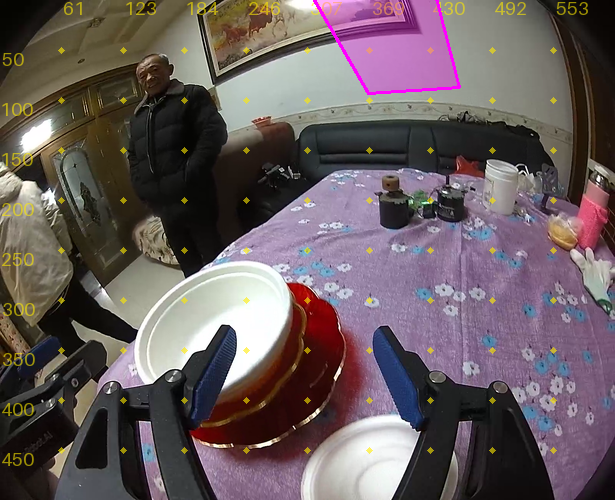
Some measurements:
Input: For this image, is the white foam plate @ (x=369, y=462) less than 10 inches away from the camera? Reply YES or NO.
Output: YES
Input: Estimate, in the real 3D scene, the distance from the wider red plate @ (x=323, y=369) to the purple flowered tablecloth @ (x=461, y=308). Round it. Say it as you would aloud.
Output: eight inches
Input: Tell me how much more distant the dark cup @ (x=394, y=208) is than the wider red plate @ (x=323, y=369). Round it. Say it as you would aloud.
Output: nine inches
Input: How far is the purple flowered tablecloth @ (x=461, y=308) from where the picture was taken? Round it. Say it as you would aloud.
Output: ten inches
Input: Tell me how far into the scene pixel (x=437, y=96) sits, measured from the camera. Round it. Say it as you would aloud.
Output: forty-three inches
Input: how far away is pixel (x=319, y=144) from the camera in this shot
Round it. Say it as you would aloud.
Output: sixty inches
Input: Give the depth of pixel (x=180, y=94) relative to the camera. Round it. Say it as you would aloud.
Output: twenty-nine inches
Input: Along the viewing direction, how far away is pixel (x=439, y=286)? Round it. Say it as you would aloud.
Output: eleven inches
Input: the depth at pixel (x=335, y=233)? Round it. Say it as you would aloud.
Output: seventeen inches
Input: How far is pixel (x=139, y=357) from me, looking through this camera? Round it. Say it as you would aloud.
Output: six inches
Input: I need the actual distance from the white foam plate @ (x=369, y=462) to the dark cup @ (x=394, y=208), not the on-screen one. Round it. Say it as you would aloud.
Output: fifteen inches
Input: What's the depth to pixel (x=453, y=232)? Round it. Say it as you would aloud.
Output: fourteen inches
